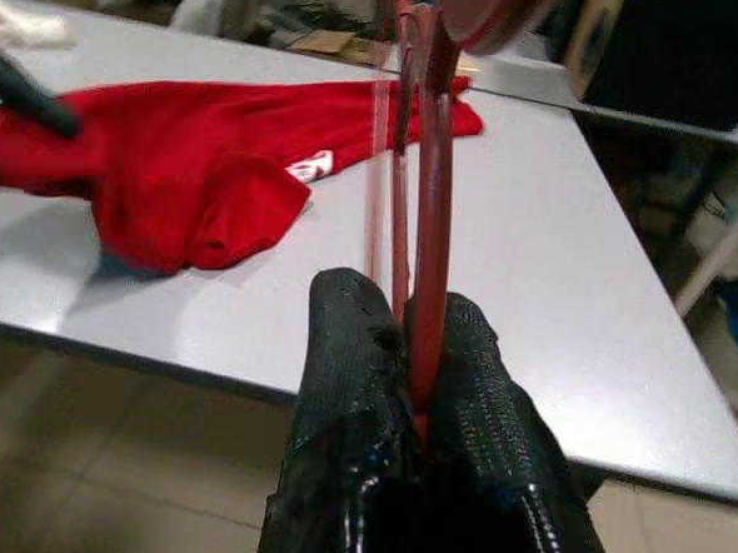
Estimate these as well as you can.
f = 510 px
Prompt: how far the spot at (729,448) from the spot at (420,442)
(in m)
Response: 0.352

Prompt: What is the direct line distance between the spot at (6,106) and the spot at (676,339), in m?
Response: 0.488

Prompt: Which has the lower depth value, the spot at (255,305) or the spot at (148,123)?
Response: spot at (255,305)

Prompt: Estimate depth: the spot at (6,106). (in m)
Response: 0.287

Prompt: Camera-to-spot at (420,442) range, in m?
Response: 0.061

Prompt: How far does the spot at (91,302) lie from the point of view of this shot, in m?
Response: 0.321

